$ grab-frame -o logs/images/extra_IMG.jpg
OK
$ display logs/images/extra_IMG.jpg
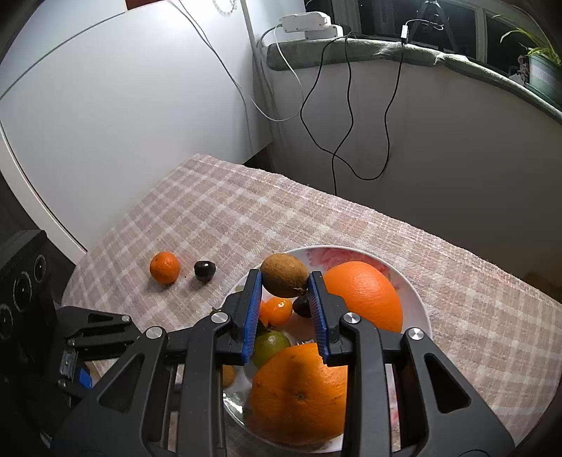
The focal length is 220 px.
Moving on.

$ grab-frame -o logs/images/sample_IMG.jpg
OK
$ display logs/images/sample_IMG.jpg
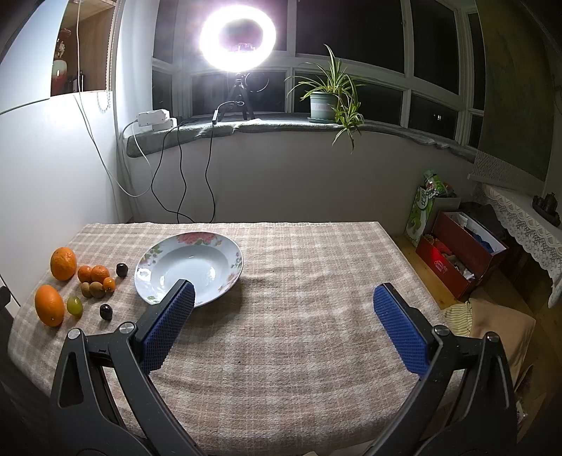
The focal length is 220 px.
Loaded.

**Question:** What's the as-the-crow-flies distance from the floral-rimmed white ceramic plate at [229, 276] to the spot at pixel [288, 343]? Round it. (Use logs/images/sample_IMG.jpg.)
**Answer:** The distance is about 0.13 m.

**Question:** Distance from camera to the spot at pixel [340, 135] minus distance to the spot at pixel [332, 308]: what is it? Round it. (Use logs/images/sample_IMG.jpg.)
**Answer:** The spot at pixel [340, 135] is 0.38 m farther back.

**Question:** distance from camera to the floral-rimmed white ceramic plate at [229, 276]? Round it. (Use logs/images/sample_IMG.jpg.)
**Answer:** The floral-rimmed white ceramic plate at [229, 276] sits about 0.30 m away.

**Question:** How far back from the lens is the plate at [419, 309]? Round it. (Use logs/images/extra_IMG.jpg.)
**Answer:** It's about 0.14 m away.

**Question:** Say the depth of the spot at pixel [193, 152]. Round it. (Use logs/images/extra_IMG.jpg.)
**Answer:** Close to 0.48 m.

